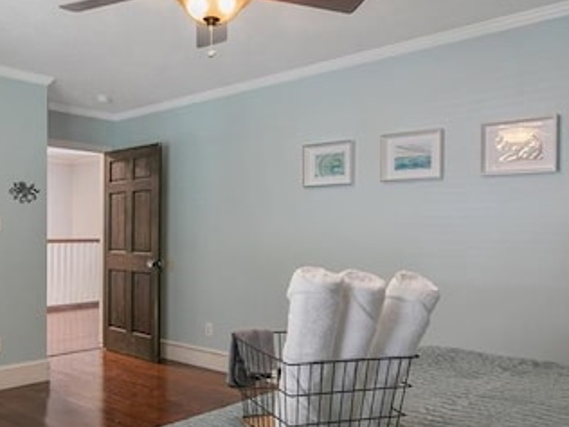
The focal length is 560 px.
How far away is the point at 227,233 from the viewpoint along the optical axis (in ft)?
16.0

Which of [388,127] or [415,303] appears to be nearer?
[415,303]

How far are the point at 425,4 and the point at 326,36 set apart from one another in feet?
2.12

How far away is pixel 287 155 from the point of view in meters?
4.58

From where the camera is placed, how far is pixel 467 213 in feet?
12.5

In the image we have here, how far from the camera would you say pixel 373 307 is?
3.69 feet

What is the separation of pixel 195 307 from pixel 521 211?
9.04 ft

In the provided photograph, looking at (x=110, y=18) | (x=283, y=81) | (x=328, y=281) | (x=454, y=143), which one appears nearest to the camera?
(x=328, y=281)

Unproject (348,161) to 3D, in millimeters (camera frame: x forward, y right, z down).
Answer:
(4270, 435, -369)

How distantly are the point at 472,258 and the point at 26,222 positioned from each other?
3.25 m

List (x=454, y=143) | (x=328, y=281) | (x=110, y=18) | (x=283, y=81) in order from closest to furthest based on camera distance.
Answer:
(x=328, y=281) → (x=110, y=18) → (x=454, y=143) → (x=283, y=81)

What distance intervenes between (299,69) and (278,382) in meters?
3.65

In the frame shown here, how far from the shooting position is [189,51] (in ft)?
12.7

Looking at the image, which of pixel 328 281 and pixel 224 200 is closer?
pixel 328 281

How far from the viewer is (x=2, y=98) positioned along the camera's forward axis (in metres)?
4.07

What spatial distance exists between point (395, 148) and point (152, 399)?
8.12 feet

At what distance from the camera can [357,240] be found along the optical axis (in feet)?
13.8

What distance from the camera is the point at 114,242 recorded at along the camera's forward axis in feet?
18.4

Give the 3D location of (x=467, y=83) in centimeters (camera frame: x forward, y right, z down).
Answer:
(384, 110, -79)

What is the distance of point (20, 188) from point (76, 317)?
3.86 meters

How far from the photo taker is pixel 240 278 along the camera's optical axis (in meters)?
4.79

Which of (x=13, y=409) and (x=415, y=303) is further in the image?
(x=13, y=409)

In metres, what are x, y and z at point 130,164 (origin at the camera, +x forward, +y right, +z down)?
(5.42, -1.54, -0.49)
